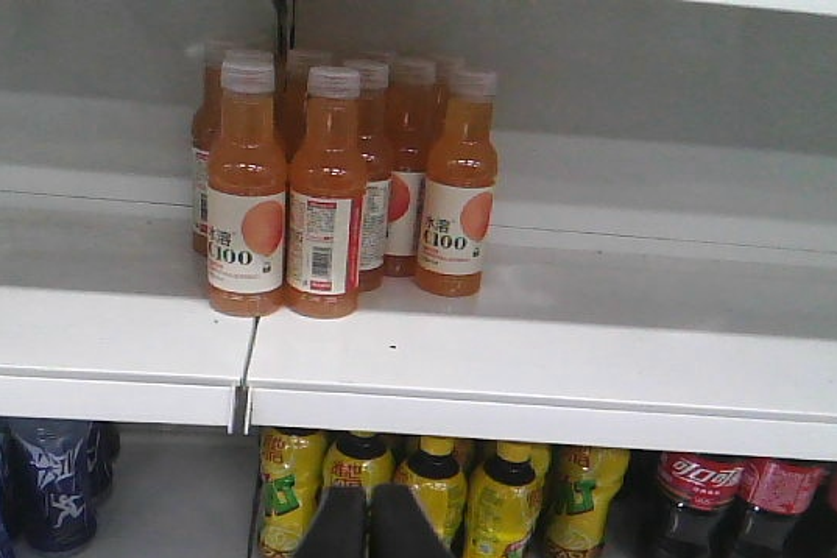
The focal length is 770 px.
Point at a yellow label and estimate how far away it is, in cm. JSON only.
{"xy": [501, 515], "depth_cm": 68.8}
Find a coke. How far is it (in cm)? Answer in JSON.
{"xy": [694, 483], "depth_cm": 77.4}
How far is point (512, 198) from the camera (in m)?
0.848
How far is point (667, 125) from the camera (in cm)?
81.5
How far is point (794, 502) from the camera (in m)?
0.783
